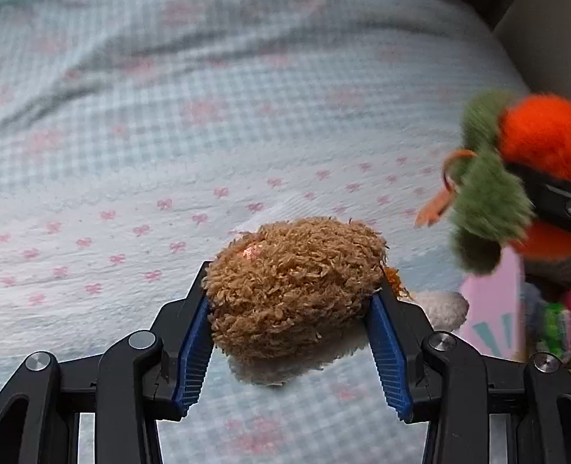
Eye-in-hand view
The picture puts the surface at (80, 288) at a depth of 304 mm.
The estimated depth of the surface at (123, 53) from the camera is 398 mm.
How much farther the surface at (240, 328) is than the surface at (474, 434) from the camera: 45 mm.
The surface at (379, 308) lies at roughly 95 mm from the camera.
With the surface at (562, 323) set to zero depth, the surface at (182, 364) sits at -285 mm.
